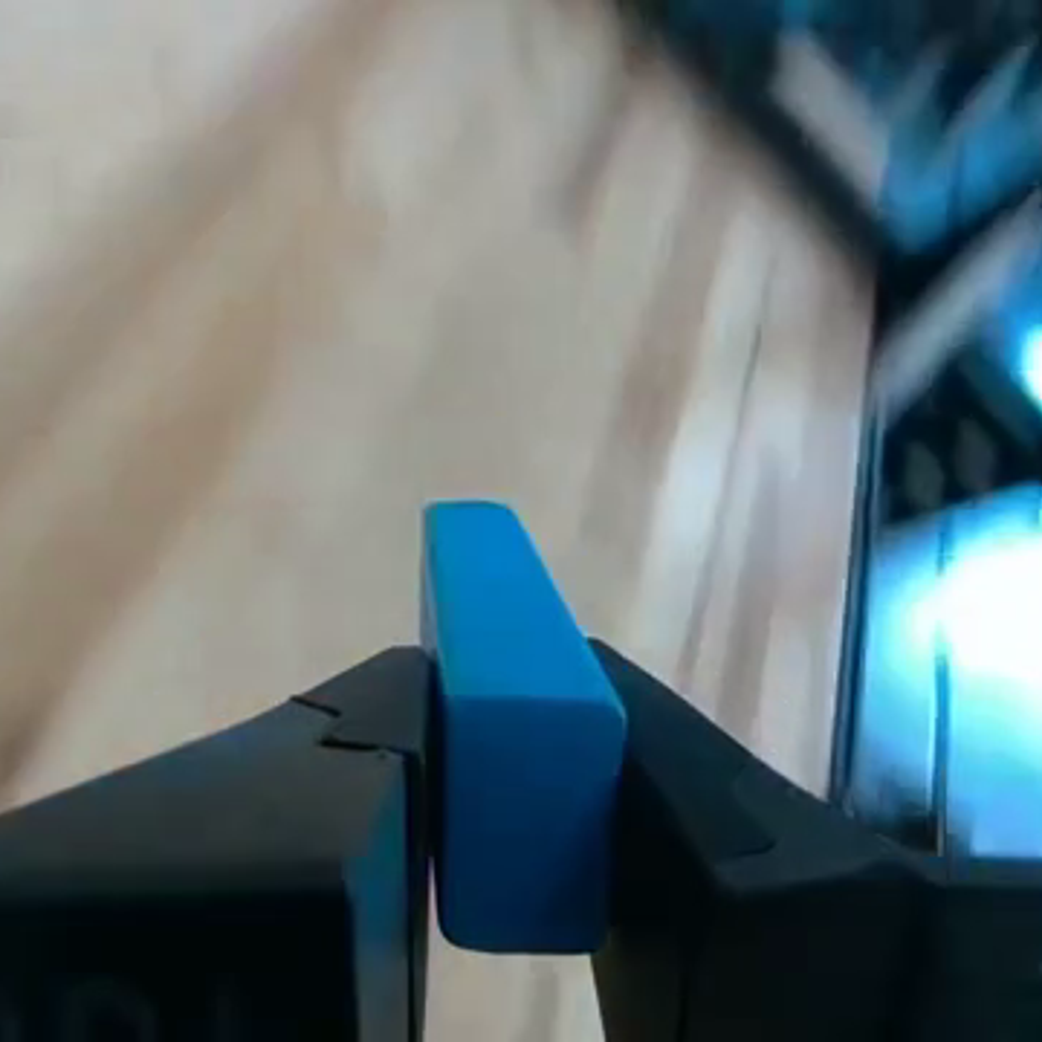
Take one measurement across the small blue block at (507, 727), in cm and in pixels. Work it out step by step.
True size: about 1.5 cm
Opposite edges: (443, 731), (622, 721)
Apparent size = sqrt((622 - 443)^2 + (731 - 721)^2) = 179 px
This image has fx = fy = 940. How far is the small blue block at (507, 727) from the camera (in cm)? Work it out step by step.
Distance from the camera = focal length * true size / apparent size = 940 * 1.5 / 179 = 7.9 cm
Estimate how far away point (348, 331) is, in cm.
36.2
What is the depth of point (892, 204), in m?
0.657
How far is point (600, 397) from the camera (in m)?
0.444
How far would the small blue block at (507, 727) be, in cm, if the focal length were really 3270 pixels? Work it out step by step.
Distance from the camera = focal length * true size / apparent size = 3270 * 1.5 / 179 = 27.4 cm
